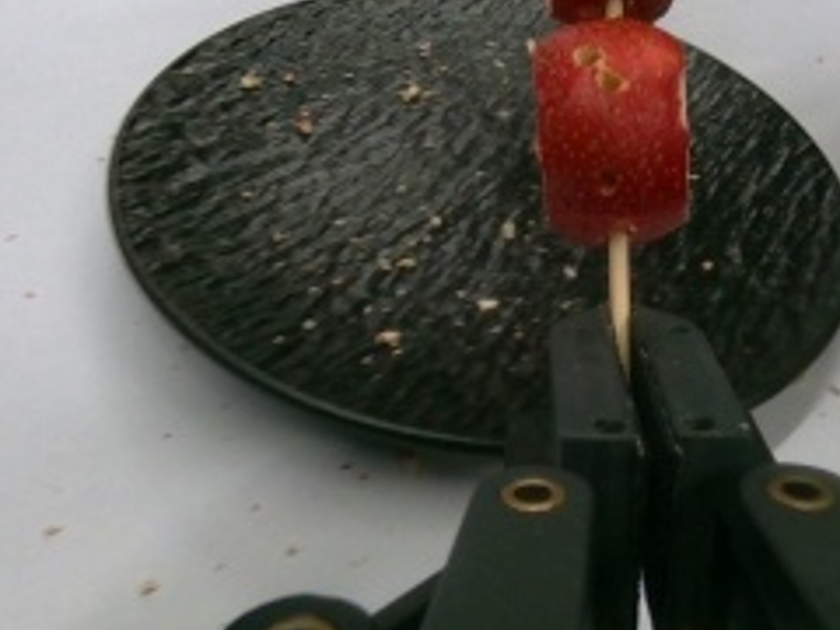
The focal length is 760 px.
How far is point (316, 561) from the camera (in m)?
0.154
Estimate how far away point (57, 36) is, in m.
0.267
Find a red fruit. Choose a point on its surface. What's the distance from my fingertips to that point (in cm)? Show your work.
Where the fingertips would meet: at (608, 373), depth ≈ 11.2 cm
Red fruit: at (607, 61), depth ≈ 9.2 cm
Forward = object depth - fingertip depth = 9.2 - 11.2 = -2.0 cm
Right of the fingertips ≈ -0.2 cm
Down from the fingertips ≈ -3.9 cm
Straight-line distance = √(forward² + right² + down²) = √((-2.0)² + (-0.2)² + (-3.9)²) = 4.4 cm
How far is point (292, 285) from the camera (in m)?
0.183
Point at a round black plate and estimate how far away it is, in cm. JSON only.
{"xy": [341, 250], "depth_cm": 20.0}
